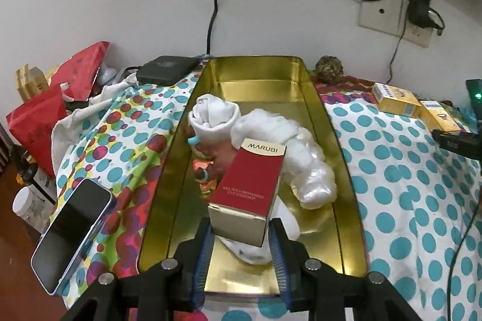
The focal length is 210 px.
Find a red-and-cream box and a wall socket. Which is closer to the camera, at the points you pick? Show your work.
Red-and-cream box: at (241, 202), depth ~ 9.8 cm
Wall socket: at (384, 15), depth ~ 25.6 cm
Depths: 9.8 < 25.6
Closer: red-and-cream box
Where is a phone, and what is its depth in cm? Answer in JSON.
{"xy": [72, 232], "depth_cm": 17.6}
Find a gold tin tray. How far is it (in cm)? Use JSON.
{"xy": [278, 84], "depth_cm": 34.2}
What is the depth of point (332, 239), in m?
0.17
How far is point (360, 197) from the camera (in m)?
0.20
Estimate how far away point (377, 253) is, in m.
0.16
